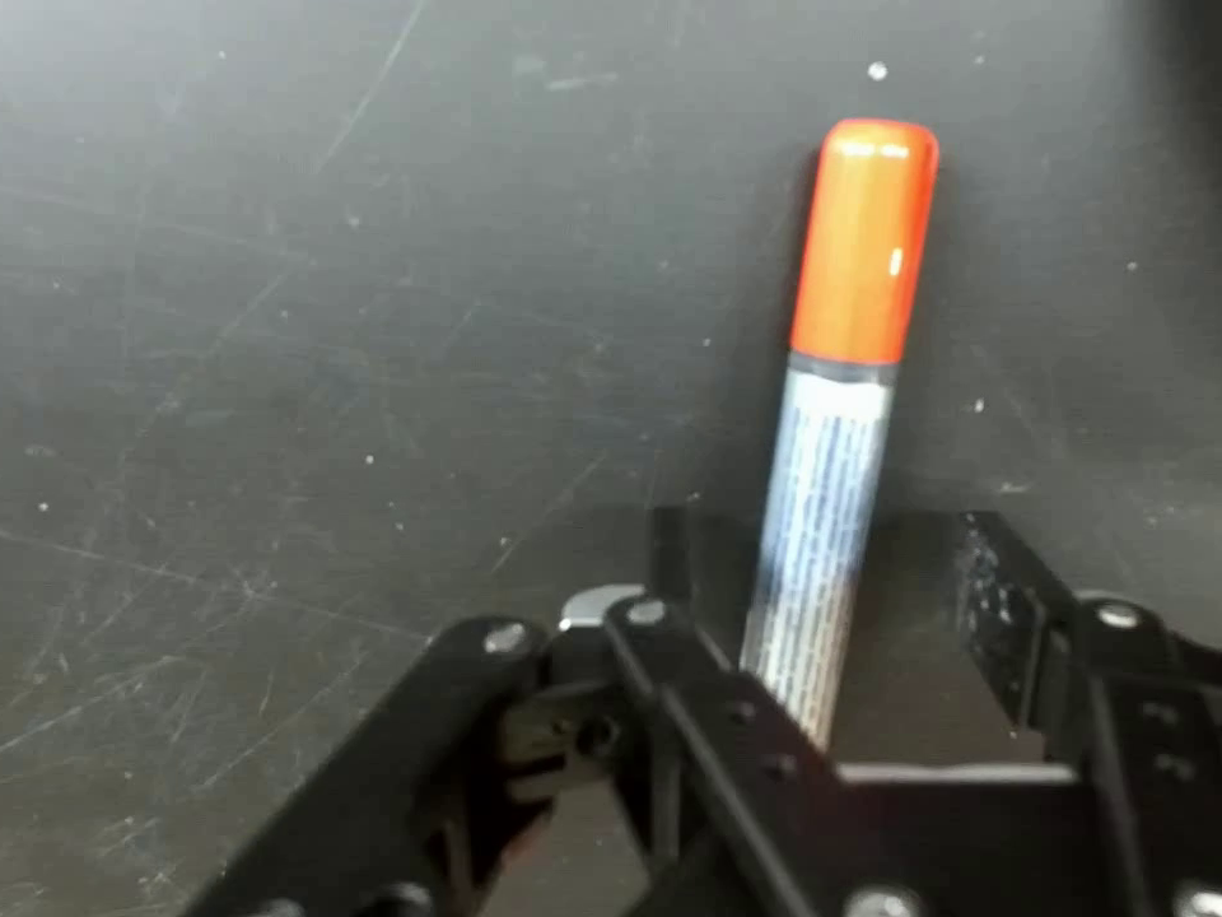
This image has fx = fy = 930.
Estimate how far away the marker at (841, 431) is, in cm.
15.4
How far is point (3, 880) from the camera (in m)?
0.209
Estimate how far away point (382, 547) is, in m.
0.180
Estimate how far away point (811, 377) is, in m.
0.152
